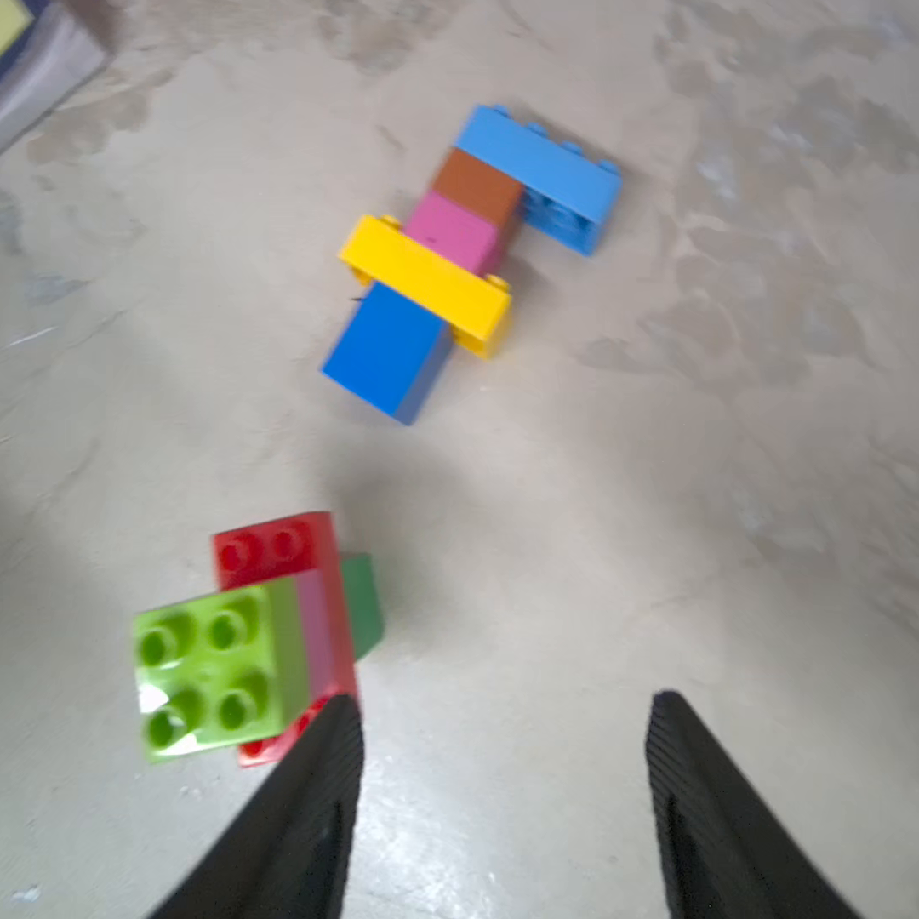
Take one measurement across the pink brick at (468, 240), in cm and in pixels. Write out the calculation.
Real size ≈ 3.7 cm
Opposite edges: (414, 210), (500, 258)
Apparent size = sqrt((500 - 414)^2 + (258 - 210)^2) = 98 px
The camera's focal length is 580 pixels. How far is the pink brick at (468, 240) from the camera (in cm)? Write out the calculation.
Distance from the camera = focal length * real size / apparent size = 580 * 3.7 / 98 = 21.9 cm
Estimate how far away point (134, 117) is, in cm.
26.8
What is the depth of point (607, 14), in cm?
27.0
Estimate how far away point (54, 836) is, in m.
0.219
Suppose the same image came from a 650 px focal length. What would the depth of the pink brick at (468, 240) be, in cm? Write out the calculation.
Distance from the camera = focal length * real size / apparent size = 650 * 3.7 / 98 = 24.5 cm
